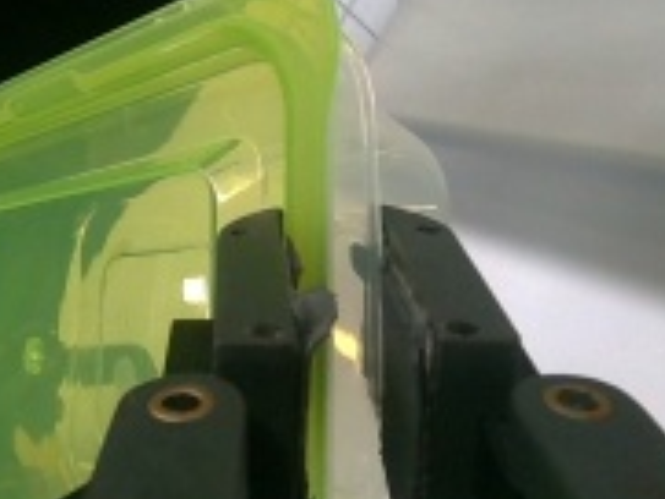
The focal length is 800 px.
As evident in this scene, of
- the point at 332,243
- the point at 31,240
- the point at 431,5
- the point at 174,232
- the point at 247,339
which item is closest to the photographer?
the point at 247,339

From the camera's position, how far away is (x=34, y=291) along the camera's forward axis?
0.213m

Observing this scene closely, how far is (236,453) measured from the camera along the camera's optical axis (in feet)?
0.214

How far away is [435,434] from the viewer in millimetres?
79

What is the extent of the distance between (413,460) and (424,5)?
1.175 feet

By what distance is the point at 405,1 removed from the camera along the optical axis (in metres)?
0.421

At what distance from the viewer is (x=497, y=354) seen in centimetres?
7.8

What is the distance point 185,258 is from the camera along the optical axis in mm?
185

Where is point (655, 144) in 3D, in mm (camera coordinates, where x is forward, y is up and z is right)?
(272, 35, 106)

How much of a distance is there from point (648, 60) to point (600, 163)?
0.039 meters

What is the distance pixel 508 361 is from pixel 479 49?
0.302 metres

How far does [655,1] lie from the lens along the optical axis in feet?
0.990

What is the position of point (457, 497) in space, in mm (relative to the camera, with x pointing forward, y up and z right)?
(80, -24, 12)

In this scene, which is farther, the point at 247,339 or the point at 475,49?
the point at 475,49

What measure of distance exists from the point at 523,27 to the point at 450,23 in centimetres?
4.7

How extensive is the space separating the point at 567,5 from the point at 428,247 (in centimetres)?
26.8

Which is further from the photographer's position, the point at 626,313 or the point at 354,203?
the point at 626,313

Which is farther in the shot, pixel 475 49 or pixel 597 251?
pixel 475 49

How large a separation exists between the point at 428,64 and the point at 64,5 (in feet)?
2.992

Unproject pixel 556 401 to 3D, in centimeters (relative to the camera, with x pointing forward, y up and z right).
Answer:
(7.5, -1.4, 2.0)

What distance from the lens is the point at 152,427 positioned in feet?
0.223

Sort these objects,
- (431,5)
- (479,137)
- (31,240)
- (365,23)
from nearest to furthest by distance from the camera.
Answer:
1. (31,240)
2. (479,137)
3. (431,5)
4. (365,23)

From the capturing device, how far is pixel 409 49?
0.397m
